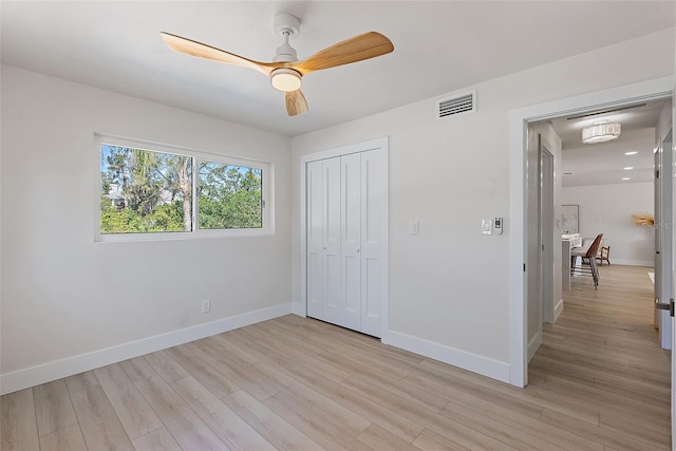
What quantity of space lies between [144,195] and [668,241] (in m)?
5.03

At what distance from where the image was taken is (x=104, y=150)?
2729 millimetres

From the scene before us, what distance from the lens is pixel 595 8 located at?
63.2 inches

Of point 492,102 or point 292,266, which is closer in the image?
point 492,102

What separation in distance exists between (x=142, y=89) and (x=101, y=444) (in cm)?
259

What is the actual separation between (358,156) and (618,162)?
5.85 metres

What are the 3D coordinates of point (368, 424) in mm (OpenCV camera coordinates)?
(188, 1243, 1897)

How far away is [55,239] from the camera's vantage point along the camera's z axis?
2.41 metres

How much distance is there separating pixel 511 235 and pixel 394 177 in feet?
3.95

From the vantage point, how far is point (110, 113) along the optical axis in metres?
2.67

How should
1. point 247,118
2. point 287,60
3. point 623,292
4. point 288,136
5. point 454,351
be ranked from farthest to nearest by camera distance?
point 623,292 → point 288,136 → point 247,118 → point 454,351 → point 287,60

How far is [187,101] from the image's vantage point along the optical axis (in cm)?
288

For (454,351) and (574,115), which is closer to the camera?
(574,115)

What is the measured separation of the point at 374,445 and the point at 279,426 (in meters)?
0.60

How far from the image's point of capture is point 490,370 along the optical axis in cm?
246

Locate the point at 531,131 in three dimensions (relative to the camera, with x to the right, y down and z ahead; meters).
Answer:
(1.75, -0.85, 2.74)

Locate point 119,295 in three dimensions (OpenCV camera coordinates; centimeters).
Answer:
(-196, 63, 273)

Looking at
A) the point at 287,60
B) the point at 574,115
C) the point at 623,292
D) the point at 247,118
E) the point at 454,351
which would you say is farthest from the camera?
the point at 623,292

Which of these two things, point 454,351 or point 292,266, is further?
point 292,266

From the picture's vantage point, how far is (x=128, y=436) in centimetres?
179

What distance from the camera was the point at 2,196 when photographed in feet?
7.20

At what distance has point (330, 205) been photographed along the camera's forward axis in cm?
373

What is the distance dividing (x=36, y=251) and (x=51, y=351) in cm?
80
